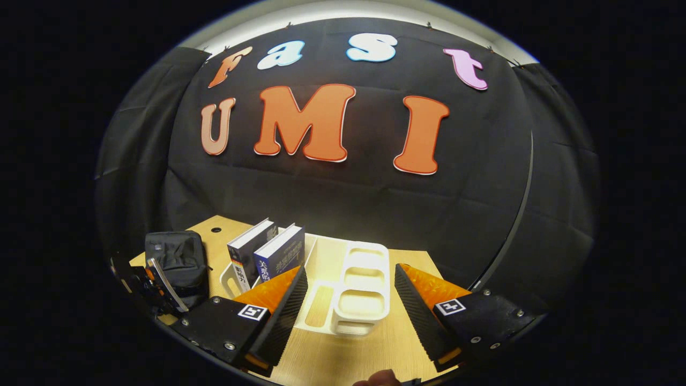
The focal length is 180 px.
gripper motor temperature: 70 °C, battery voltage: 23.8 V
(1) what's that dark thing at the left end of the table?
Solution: it's a black bag.
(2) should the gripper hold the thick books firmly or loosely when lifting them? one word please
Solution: firmly
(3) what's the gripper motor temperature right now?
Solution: 70 °C
(4) Need depth of point column 342, row 106 from the camera.
Solution: 46.6 centimeters
(5) For my depth test, please say which of the point at column 359, row 284 and point column 253, row 217 is the farther object.
Solution: Point column 253, row 217
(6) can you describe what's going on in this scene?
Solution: it's a fisheye view of a light wooden table with a dark bag, a couple of thick books and some cream-coloured trays on it. two black and orange gripper fingers reach in from the bottom. behind the table is a black curtain with big colourful letters on it.
